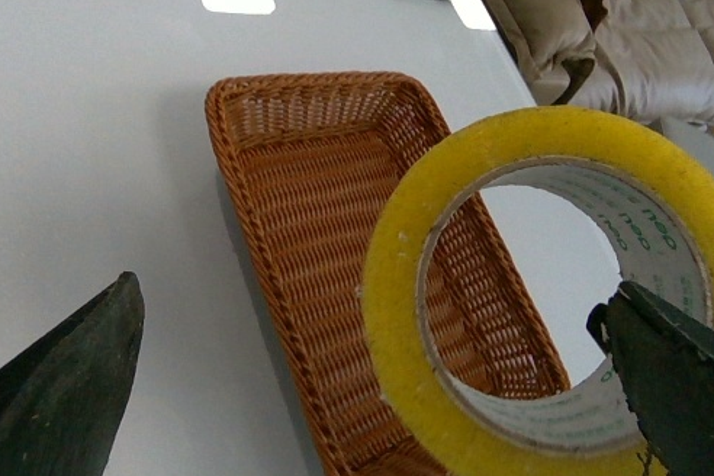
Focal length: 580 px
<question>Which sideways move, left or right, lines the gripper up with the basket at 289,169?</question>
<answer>left</answer>
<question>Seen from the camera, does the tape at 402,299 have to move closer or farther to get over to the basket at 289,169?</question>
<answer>farther</answer>
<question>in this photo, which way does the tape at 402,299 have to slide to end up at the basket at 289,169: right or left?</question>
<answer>left</answer>
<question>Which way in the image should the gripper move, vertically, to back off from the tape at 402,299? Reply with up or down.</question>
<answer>up</answer>
